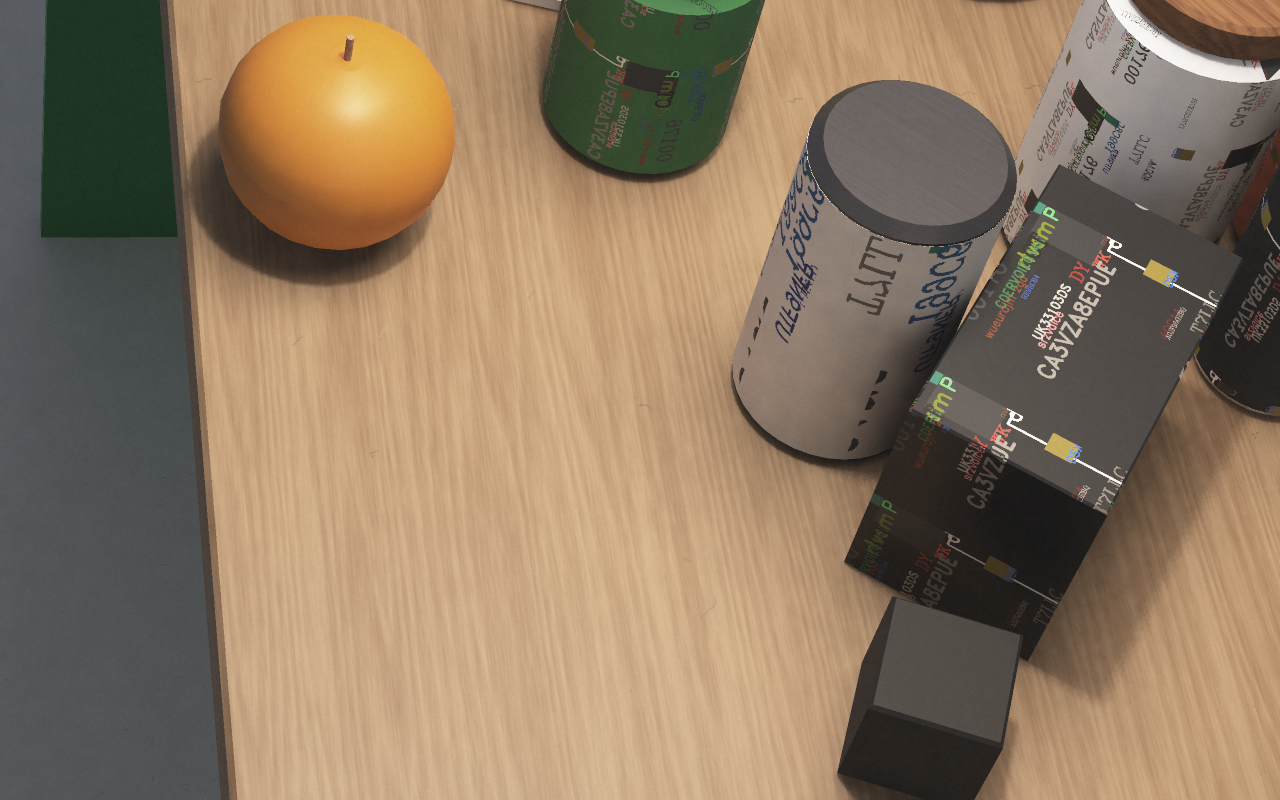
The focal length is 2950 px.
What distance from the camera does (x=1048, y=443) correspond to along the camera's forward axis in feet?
2.914

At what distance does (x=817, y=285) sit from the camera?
0.913 meters

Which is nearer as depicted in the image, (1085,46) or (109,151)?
(1085,46)

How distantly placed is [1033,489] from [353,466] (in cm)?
21.8

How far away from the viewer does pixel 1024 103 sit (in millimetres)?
1092

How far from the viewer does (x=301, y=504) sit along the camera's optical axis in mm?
930

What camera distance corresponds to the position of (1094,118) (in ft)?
3.194

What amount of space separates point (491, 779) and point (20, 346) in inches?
47.55

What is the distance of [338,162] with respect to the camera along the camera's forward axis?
3.083 ft

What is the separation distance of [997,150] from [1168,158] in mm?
89

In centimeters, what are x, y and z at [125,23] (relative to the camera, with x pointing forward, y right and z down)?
(191.6, -33.4, -24.5)

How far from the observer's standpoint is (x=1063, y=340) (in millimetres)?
913

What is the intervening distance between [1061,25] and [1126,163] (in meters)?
0.158

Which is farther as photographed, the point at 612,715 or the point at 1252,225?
the point at 1252,225

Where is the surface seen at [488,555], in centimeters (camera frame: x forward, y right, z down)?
(93.1, -4.8, 4.9)

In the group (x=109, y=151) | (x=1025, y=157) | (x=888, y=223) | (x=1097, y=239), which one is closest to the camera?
(x=888, y=223)

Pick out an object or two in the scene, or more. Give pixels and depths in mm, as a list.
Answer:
- block (931, 703): 878 mm

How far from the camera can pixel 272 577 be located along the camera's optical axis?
91.2 centimetres
